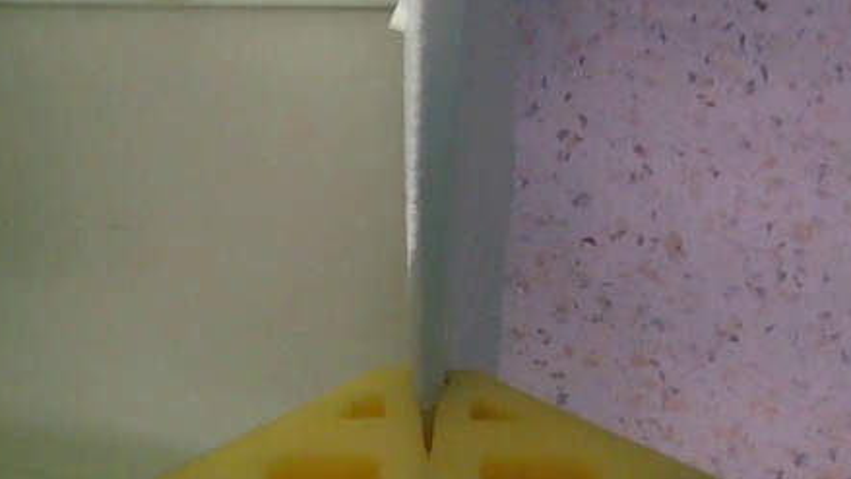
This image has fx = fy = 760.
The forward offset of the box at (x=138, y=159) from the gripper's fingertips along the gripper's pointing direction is 5.0 cm.
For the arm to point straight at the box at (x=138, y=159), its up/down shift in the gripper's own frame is 0.8 cm up.
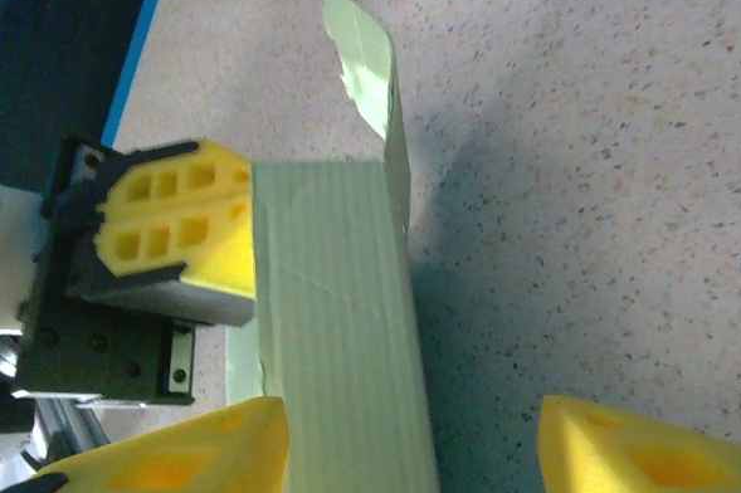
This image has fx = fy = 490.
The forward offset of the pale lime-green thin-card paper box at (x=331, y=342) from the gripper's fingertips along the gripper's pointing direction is 3.7 cm.
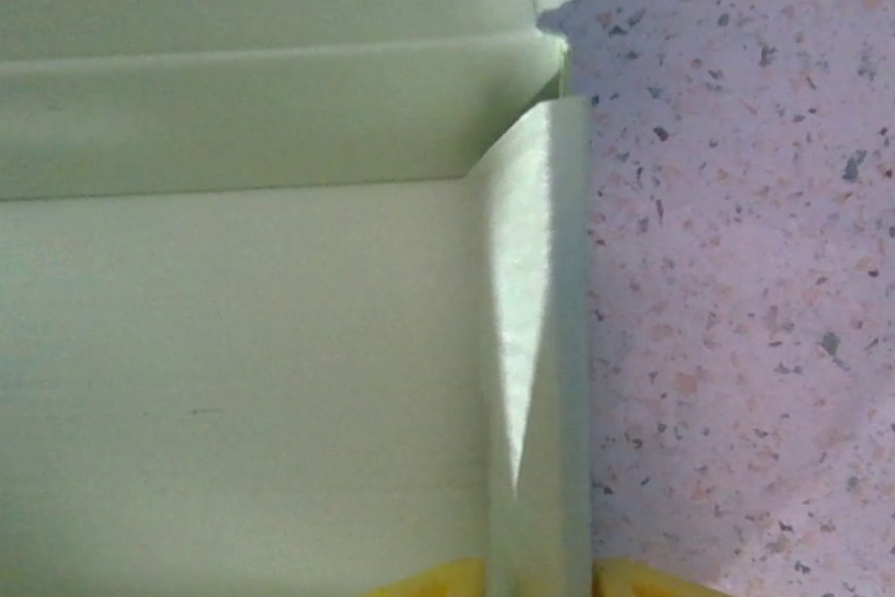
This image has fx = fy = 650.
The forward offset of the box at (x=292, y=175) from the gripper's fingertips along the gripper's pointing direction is 4.4 cm.
